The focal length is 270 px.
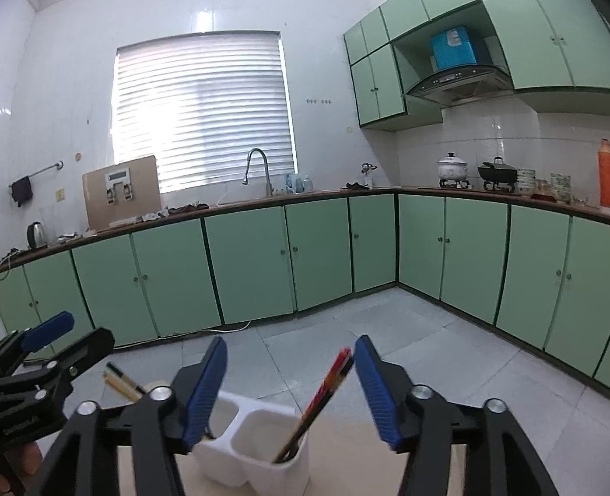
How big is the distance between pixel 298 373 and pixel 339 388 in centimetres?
22.6

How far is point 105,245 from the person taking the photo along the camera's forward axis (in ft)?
4.003

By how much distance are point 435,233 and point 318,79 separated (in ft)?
5.388

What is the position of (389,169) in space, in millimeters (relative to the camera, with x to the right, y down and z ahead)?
(833, -787, 2496)

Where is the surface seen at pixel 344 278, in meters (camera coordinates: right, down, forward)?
(0.272, 0.207, 1.844)

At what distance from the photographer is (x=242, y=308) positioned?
1596 millimetres

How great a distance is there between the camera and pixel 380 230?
190.8 centimetres

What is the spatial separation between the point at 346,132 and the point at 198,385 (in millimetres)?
2473

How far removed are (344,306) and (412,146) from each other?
1630mm

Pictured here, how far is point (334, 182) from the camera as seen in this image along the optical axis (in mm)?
2290

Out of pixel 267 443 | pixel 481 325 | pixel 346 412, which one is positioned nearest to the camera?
pixel 267 443

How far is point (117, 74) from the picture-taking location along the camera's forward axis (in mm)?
1416

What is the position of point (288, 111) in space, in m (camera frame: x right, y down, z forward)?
(-0.123, -1.145, 2.041)

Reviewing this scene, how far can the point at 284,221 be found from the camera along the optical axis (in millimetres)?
1588

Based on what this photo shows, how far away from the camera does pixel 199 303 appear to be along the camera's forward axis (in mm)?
1496

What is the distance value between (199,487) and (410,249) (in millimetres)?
1905

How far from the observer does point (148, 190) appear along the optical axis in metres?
1.462

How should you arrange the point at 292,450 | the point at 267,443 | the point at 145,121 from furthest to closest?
the point at 145,121
the point at 267,443
the point at 292,450

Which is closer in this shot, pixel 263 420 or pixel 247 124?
pixel 263 420

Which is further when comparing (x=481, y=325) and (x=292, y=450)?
(x=481, y=325)

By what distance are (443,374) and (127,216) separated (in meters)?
1.971

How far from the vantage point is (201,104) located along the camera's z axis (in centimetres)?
176.9
